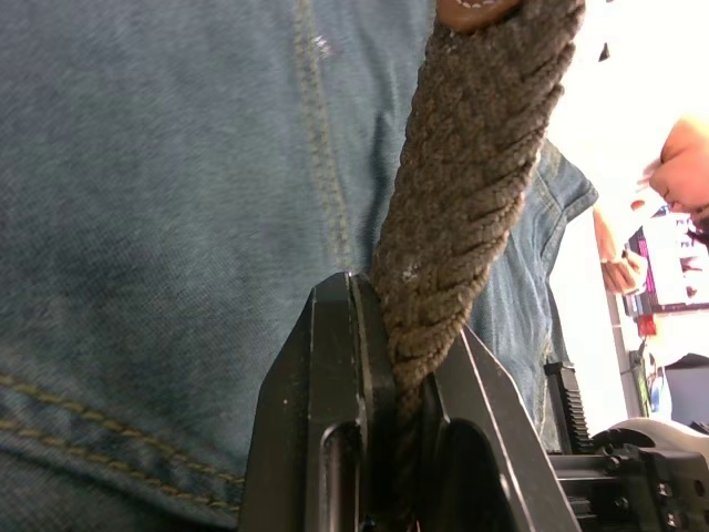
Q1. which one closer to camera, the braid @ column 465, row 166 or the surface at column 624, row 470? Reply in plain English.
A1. The braid @ column 465, row 166 is nearer.

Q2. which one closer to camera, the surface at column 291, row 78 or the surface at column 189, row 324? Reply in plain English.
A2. The surface at column 189, row 324 is nearer.

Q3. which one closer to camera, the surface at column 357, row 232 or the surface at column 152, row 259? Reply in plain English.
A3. The surface at column 152, row 259 is nearer.

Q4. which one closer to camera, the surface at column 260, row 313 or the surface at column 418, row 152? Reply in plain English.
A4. The surface at column 418, row 152 is nearer.

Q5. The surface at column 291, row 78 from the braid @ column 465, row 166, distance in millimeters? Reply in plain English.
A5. Best guess: 103 mm.

